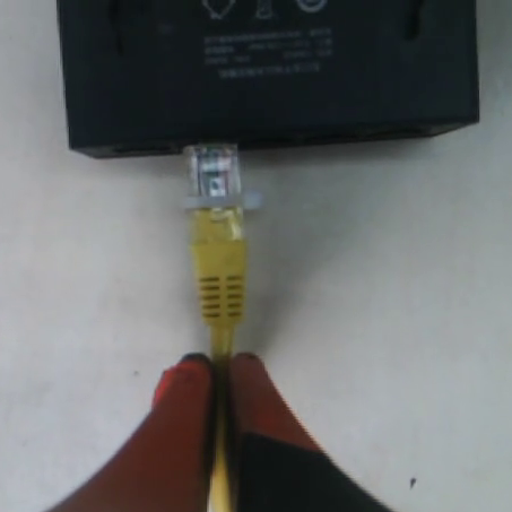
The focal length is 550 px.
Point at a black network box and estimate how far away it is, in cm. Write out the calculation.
Pixel: (165, 76)
Opposite edges: (64, 78), (477, 78)
Size in pixels = 477 - 64 = 413 px
Actual size ≈ 8.4 cm
Distance from the camera = focal length × actual size / size in pixels = 550 × 8.4 / 413 = 11.2 cm
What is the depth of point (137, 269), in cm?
13.1
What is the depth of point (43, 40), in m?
0.126
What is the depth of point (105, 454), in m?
0.135
